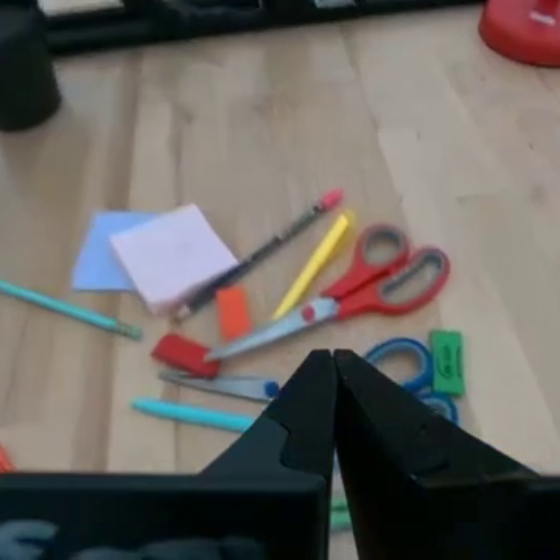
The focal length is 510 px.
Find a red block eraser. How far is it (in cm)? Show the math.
Position in the image: (176, 350)
Edges: (157, 343), (218, 368)
Span in the image = sqrt((218 - 157)**2 + (368 - 343)**2) = 66 px
Actual span ~ 4.8 cm
Distance = focal length * actual span / span in the image = 510 * 4.8 / 66 = 37.1 cm
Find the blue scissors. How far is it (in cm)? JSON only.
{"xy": [425, 375], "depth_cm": 32.4}
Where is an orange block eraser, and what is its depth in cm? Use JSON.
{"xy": [232, 296], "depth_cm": 37.6}
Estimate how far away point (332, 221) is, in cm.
41.9
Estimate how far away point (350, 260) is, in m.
0.395
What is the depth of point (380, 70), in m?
0.539
